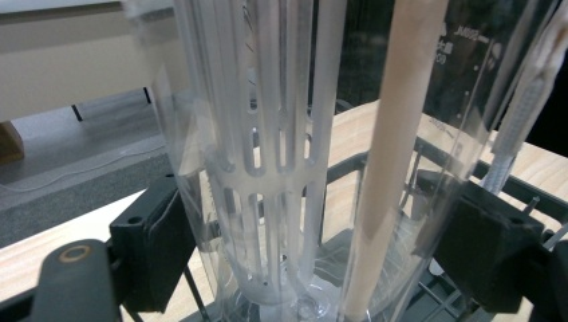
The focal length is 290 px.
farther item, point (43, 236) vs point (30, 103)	point (30, 103)
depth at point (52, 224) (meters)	1.099
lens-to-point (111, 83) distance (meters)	1.220
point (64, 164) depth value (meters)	1.391
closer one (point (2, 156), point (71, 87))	point (71, 87)
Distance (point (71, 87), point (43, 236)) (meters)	1.157
